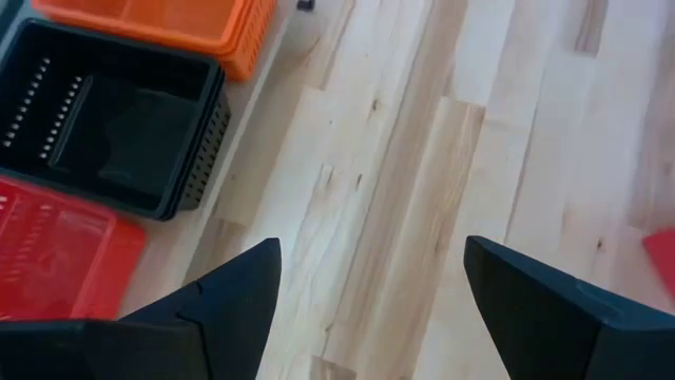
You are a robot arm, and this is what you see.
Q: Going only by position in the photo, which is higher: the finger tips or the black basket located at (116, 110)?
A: The black basket located at (116, 110)
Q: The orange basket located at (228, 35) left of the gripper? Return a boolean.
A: True
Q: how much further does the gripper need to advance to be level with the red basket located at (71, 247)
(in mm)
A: 146 mm
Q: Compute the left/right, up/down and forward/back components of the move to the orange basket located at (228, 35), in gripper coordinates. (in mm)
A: Left 86 mm, then up 77 mm, then forward 155 mm
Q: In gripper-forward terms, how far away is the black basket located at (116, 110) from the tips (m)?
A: 0.197 m
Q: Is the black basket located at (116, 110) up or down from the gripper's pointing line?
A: Up
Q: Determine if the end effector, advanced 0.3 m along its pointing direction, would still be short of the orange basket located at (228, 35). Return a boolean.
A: False
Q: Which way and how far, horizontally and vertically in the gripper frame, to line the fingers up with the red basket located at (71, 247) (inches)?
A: Left 9.1 in, then down 3.1 in
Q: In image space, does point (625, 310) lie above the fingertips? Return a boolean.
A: False
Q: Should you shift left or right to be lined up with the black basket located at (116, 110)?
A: Left
